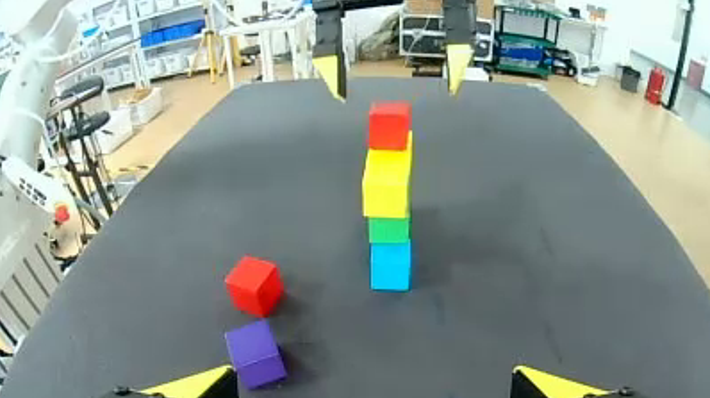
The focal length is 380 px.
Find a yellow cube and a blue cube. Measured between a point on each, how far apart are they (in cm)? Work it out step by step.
Yellow cube: pixel (386, 181), depth: about 25.3 cm
Blue cube: pixel (389, 272), depth: about 28.9 cm
Gap across the image: about 6.4 cm
Depth gap = 28.9 - 25.3 = 3.6 cm
Distance = sqrt(gap across the image^2 + depth gap^2) = sqrt(6.4^2 + 3.6^2) = 7.3 cm
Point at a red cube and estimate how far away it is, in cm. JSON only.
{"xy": [255, 288], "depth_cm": 25.4}
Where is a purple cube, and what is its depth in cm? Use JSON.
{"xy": [255, 356], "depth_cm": 21.0}
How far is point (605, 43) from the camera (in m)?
3.731
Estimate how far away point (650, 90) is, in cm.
345.8
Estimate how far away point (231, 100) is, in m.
0.663
